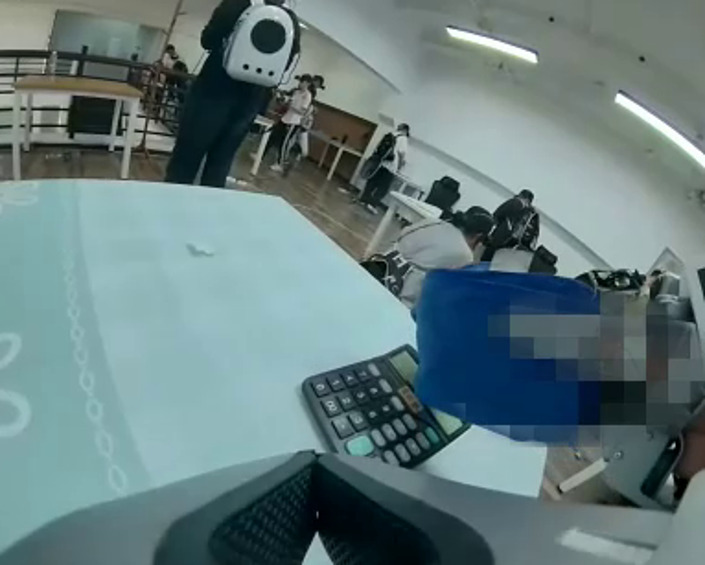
Quick one: depth of point 404,72? No need to be exact. Answer: 4.4 meters.
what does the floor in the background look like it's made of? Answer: wood
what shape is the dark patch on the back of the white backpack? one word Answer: round
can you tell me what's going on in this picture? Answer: a gripper is over a pale table with a calculator and something blue on it, in a bright room where several people are standing or sitting around other tables.
Are the camera and the calculator at 374,403 separated by more than 0.4 meters? Return a boolean. Answer: False
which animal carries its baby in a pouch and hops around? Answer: a kangaroo
